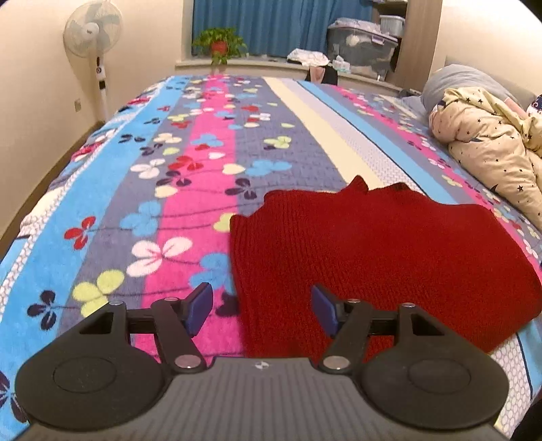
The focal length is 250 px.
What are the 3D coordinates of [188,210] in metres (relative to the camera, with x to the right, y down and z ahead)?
(-0.111, -0.025, 0.364)

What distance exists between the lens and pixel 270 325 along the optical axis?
0.226 metres

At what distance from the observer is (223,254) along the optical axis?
0.999ft

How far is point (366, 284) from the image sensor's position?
259 millimetres

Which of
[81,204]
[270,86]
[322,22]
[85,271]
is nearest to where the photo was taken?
[85,271]

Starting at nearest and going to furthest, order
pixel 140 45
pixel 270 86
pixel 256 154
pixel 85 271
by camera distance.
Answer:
pixel 85 271
pixel 256 154
pixel 270 86
pixel 140 45

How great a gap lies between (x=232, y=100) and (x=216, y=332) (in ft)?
2.807

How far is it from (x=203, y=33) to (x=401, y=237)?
2.181 metres

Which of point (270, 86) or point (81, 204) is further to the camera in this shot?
point (270, 86)

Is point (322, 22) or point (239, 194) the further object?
point (322, 22)

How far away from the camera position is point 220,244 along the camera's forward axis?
0.317 m

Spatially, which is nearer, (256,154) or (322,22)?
(256,154)

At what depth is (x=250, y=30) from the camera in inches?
77.27

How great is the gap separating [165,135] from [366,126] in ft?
2.290

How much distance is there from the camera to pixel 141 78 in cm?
156.2

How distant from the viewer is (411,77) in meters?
1.789

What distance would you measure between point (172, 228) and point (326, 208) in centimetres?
21.3

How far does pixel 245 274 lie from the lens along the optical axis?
266 millimetres

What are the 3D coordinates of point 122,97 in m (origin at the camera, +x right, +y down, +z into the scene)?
(-1.139, -1.037, 1.602)

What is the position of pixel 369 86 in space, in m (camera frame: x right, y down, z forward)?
(0.944, -1.256, 1.867)

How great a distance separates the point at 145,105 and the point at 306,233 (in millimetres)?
796

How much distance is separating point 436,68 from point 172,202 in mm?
2690

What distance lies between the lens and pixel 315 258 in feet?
0.914
